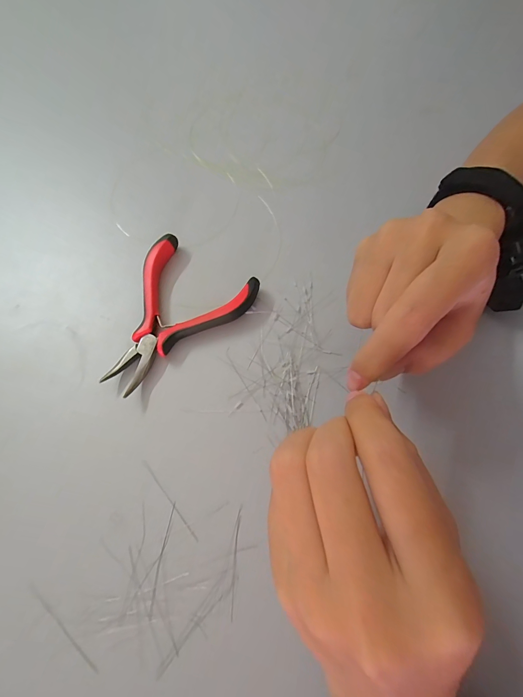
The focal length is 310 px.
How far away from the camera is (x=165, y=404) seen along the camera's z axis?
20.5 cm

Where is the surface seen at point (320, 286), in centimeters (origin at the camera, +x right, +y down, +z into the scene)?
(4.6, -4.8, 24.1)

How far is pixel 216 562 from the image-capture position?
17.6 centimetres

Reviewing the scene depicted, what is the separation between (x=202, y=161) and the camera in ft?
0.923

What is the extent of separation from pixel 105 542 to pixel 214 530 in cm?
6.2

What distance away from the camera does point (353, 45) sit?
0.822 m

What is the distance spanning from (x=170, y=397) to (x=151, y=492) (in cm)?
5.8

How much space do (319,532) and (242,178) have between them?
28.1 centimetres

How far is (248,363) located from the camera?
0.218 m

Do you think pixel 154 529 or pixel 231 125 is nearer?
pixel 154 529

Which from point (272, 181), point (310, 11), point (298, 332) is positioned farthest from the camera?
point (310, 11)

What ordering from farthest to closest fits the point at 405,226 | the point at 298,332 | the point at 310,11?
the point at 310,11
the point at 298,332
the point at 405,226

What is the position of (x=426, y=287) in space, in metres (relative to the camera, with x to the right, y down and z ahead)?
(0.064, -0.024, 0.122)

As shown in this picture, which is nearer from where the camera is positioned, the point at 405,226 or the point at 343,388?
the point at 405,226

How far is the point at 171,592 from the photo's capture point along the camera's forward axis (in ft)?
0.557

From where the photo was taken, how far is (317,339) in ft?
0.743

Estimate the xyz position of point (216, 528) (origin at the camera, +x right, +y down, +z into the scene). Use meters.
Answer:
(-0.026, 0.105, 0.182)

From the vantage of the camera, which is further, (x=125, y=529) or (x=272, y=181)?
(x=272, y=181)

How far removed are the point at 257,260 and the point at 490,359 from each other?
7.66 inches

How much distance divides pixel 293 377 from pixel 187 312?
9.1 centimetres

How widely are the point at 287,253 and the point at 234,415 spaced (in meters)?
0.136

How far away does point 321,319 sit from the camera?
0.232m

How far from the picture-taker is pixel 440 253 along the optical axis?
0.426 feet
